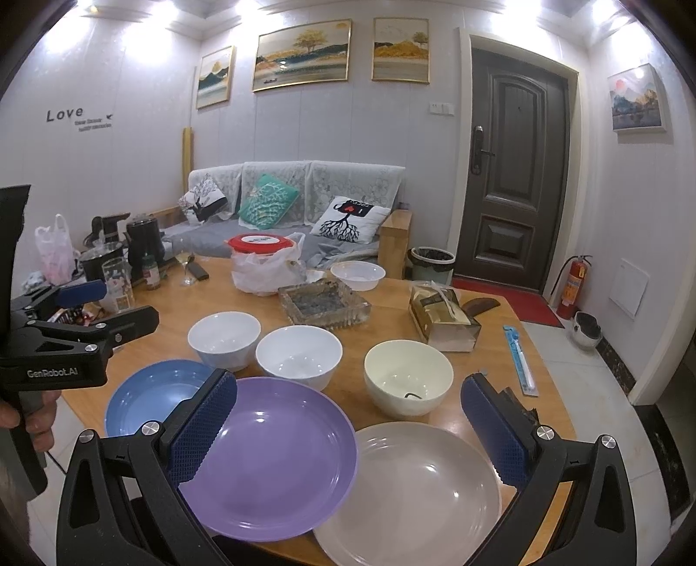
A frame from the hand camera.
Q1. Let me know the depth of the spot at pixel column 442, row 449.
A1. Around 26.5 cm.

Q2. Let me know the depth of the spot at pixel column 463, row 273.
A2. Around 206.6 cm.

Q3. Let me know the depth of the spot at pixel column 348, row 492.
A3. Around 18.4 cm.

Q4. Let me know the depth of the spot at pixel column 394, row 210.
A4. Around 165.5 cm.

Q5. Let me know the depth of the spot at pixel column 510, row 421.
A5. Around 6.7 cm.

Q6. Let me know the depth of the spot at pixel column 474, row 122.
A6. Around 153.7 cm.

